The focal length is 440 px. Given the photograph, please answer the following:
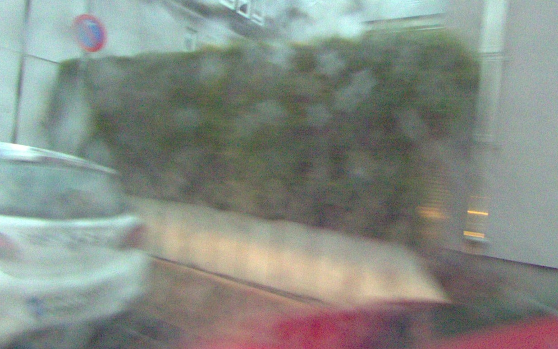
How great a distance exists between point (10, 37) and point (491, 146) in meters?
11.5

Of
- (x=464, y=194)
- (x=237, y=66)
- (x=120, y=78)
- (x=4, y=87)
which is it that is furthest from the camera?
(x=4, y=87)

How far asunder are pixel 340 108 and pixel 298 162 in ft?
2.34

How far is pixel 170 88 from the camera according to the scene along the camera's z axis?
5.99m

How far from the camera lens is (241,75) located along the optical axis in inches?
208

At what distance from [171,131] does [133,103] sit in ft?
3.04

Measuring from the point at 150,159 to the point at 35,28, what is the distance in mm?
7904

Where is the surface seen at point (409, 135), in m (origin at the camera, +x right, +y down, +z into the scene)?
(1.23, -0.36, 4.15)

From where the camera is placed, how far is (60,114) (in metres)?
7.60

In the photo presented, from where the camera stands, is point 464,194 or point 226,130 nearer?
point 464,194

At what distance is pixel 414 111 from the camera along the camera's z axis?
4.12 m

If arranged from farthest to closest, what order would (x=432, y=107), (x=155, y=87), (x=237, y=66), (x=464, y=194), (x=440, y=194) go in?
(x=155, y=87), (x=237, y=66), (x=464, y=194), (x=440, y=194), (x=432, y=107)

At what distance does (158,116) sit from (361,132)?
3029mm

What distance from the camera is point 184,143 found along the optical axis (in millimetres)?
5854

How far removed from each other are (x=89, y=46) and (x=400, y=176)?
220 inches

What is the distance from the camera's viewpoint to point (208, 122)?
18.3 ft

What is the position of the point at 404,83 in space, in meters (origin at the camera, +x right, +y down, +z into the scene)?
(1.19, -0.83, 4.17)

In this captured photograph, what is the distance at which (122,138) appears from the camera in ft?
21.8

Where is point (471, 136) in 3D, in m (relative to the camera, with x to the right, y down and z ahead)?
(2.20, -0.42, 4.96)

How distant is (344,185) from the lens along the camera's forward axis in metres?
4.52

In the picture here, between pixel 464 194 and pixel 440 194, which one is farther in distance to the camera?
pixel 464 194

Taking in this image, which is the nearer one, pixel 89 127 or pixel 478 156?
pixel 478 156

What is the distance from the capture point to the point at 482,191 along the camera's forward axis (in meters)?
4.80
